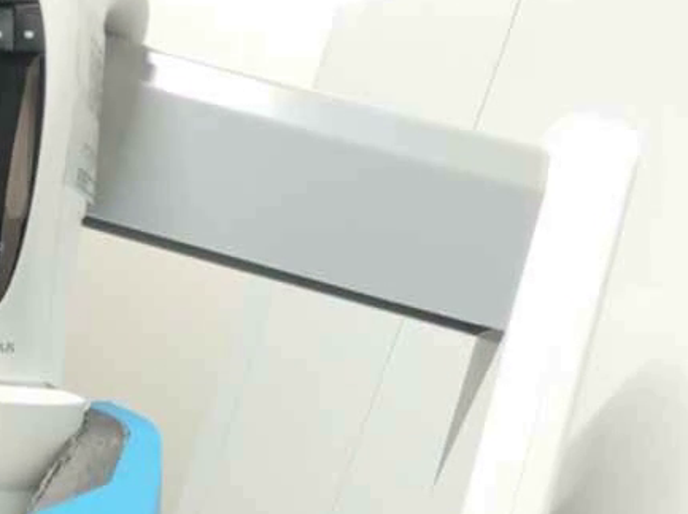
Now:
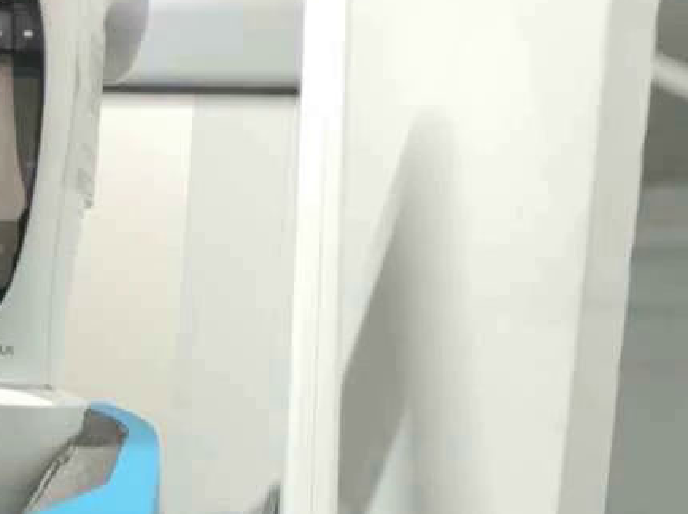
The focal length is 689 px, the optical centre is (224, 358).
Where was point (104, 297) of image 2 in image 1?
[137, 270]
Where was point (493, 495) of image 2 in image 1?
out of view
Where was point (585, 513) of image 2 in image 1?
out of view
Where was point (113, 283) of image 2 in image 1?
[151, 257]
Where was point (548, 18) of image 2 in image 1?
out of view
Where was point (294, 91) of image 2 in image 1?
[483, 338]
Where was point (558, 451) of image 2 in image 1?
out of view
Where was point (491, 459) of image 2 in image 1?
out of view
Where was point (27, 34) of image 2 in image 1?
moved
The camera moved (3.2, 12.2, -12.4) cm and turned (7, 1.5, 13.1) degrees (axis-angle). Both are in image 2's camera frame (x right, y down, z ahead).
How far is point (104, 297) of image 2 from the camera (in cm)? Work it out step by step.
Match in image 1: (137, 270)
Lens distortion: small
Without the rotation = (137, 270) rotated by (-7, -1.5, -13.1) degrees = (111, 378)
Shift in y = 378 − 297 = 81 px
Pixels from centre = 378 − 358 = 20 px
Depth = (focal length × move down − pixels from centre × move ahead) ÷ shift = (689 × 12.2 − 20 × (-12.4)) ÷ 81 = (8405.8 − (-248)) ÷ 81 = 8653.8 ÷ 81 = 106.8 cm
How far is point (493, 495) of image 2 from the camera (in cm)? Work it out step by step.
Match in image 1: out of view, so can't triangulate
Depth ≈ 30.6 cm
